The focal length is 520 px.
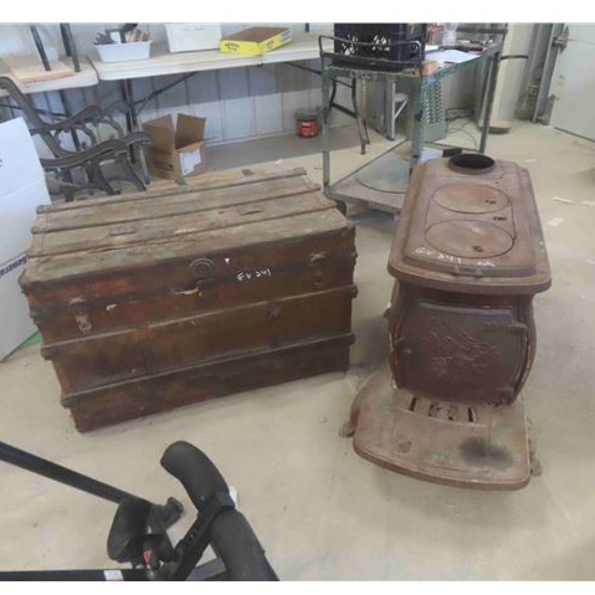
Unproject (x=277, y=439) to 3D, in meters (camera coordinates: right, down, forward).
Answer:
(-0.07, 0.47, 1.72)

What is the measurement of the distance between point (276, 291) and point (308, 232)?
8.8 inches

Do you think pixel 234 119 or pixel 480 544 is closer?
pixel 480 544

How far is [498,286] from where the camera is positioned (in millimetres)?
1294

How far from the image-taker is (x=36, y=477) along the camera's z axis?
1624 mm

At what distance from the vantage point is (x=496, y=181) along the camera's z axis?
174 centimetres

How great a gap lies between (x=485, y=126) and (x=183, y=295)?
7.45 ft

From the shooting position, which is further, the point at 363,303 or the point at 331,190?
the point at 331,190

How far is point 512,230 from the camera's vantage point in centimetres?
147

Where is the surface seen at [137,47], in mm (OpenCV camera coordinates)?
(-952, -1483, 3117)

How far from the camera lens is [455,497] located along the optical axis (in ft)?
5.03

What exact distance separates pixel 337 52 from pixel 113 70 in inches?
51.9

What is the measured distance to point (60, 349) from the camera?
5.18 ft

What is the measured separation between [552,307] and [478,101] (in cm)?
279

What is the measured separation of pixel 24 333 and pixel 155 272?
3.08ft

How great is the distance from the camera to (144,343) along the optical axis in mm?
1672

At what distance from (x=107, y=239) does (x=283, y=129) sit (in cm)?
301

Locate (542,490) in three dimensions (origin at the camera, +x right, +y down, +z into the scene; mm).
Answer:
(725, 570, 1541)

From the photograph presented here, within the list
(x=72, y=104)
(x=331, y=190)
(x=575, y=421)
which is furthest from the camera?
(x=72, y=104)

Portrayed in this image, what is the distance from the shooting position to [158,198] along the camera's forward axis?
1.91 m

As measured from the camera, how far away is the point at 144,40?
315cm

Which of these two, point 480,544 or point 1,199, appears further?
point 1,199

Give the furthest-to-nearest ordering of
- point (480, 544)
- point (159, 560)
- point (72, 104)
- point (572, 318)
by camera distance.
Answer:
point (72, 104), point (572, 318), point (480, 544), point (159, 560)
